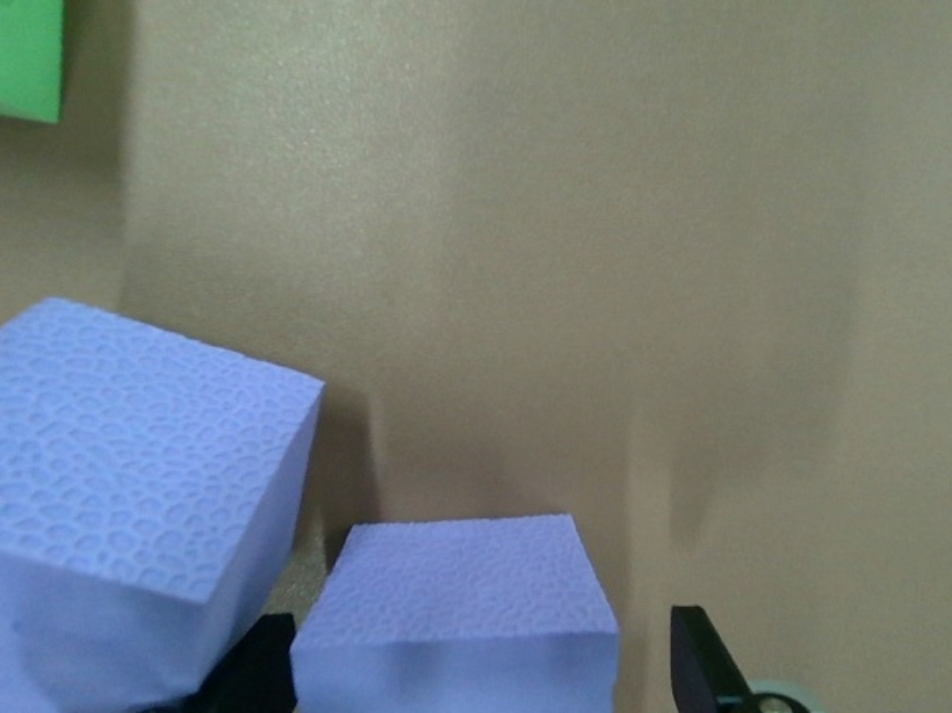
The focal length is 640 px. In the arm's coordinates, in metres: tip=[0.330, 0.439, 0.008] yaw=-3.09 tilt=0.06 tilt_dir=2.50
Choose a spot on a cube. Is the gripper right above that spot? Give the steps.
Cube: at (455, 648)
Spot straight below the gripper: (485, 618)
Error right in the picture ≈ -0.005 m
Error up in the picture ≈ 0.021 m, after correcting for the viewing angle (in raw pixels, the point is below the landing spot)
Picture right, in the arm's axes = (cos(yaw), sin(yaw)) = (cos(-3.09), sin(-3.09)) = (-0.999, -0.052)
Picture up, in the arm's axes = (-sin(yaw), cos(yaw)) = (0.052, -0.999)
Move = error right × picture right + error up × picture up = -0.005 × (-0.999, -0.052) + 0.021 × (0.052, -0.999) = (0.006, -0.021) m
Target = tip + move = (0.330, 0.439) + (0.006, -0.021) = (0.336, 0.418) m
Length of the move = √(0.006² + (-0.021)²) = 0.022 m
Lined up (within 0.02 m)? 0.022 ≥ 0.02, so no
